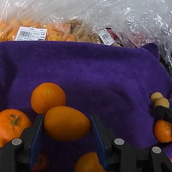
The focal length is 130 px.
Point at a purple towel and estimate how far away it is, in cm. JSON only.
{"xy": [90, 68], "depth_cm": 22.7}
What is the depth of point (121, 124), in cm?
16.4
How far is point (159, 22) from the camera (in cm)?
23.7
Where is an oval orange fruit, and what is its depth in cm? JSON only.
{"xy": [67, 126], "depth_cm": 10.1}
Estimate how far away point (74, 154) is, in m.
0.13
